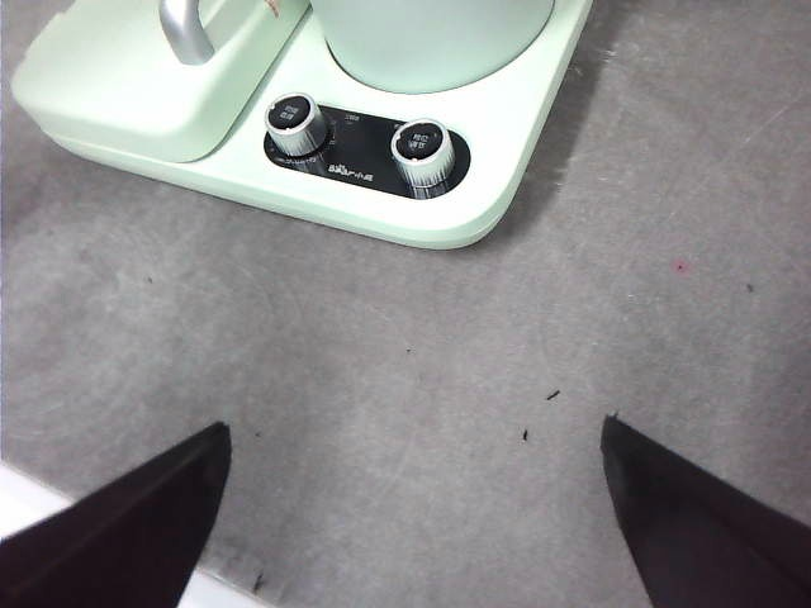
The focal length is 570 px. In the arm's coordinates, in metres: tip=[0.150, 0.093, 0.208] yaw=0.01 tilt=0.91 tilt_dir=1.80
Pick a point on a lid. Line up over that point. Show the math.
Lid: pixel (103, 79)
Where the gripper would land: (515, 546)
Offset right in the image ≈ -0.232 m
Offset up in the image ≈ 0.271 m
Image right, in the arm's axes = (cos(yaw), sin(yaw)) = (cos(0.01), sin(0.01)) = (1.000, 0.010)
Image up, in the arm's axes = (-sin(yaw), cos(yaw)) = (-0.010, 1.000)
Move = offset right * image right + offset up * image up = -0.232 * (1.000, 0.010) + 0.271 * (-0.010, 1.000) = (-0.235, 0.269) m
Goal = tip + move = (0.150, 0.093) + (-0.235, 0.269) = (-0.085, 0.362) m
Distance to move = sqrt((-0.235)^2 + 0.269^2) = 0.357 m
Lined up before the move (within 0.02 m)? 0.357 >= 0.02, so no
